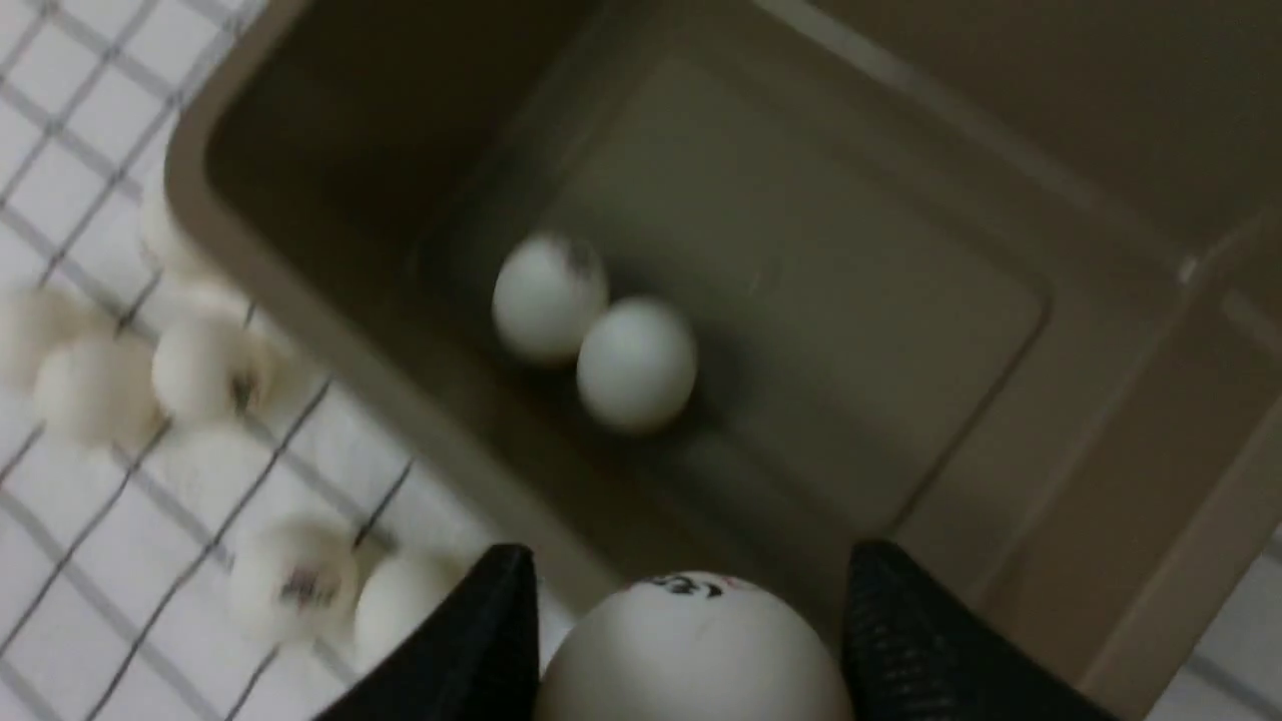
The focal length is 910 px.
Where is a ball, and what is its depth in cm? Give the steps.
Location: (638, 353)
Edges: (612, 429), (663, 302)
Size in the image = √((663 - 612)² + (429 - 302)²) = 137 px
Physical size ≈ 4.4 cm
Depth = focal length · physical size / size in the image = 910 · 4.4 / 137 = 29.2 cm
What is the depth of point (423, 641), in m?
0.09
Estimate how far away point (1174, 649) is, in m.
0.19
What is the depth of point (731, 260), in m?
0.32
